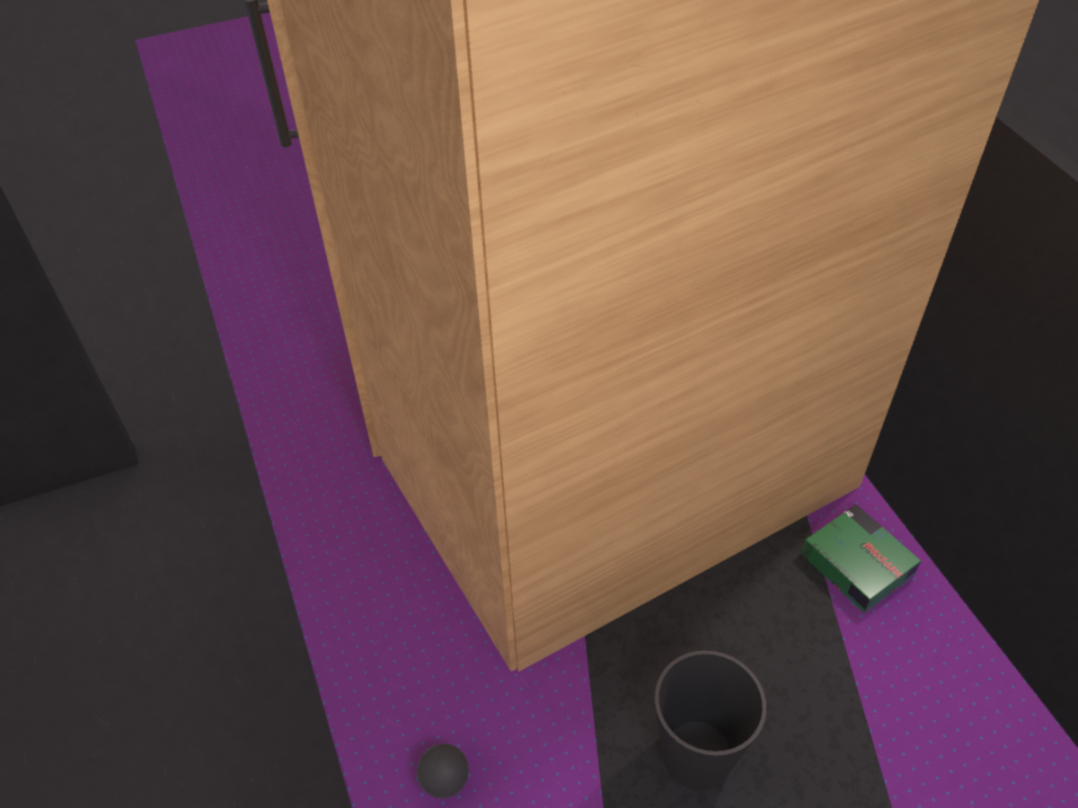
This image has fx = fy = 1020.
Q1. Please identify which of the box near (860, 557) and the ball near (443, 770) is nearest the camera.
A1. the ball

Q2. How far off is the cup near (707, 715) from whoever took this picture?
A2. 869 millimeters

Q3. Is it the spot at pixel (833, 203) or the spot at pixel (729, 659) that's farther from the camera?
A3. the spot at pixel (729, 659)

